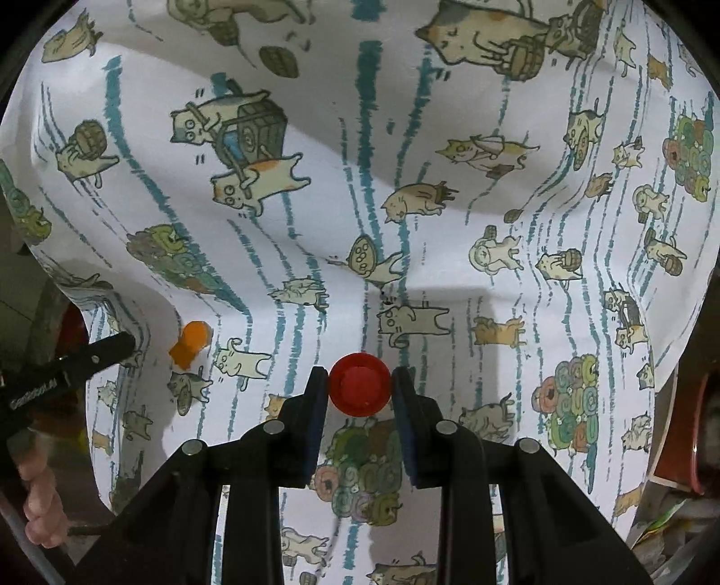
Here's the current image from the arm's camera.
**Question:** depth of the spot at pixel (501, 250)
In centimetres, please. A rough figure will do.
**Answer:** Close to 17cm.

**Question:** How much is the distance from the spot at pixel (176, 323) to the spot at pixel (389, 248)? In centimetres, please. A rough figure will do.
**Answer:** Looks like 20cm.

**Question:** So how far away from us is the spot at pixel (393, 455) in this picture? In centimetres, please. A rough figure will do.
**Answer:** Roughly 16cm.

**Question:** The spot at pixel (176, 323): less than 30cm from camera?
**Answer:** yes

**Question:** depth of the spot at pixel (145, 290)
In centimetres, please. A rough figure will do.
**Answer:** The camera is 18cm from the spot at pixel (145, 290).

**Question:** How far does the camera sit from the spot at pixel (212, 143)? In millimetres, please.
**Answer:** Roughly 80mm.

